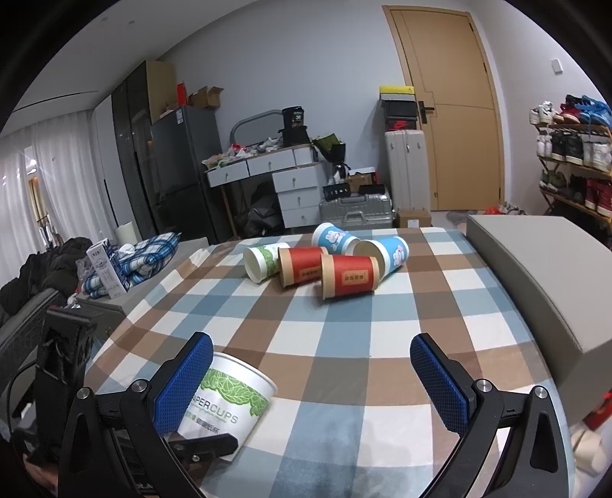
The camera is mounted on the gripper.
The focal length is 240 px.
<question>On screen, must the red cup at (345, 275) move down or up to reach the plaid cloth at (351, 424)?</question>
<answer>down</answer>
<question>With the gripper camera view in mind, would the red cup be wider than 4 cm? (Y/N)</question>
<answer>Y.</answer>
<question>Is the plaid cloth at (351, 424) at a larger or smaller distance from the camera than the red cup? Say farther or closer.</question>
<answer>closer</answer>
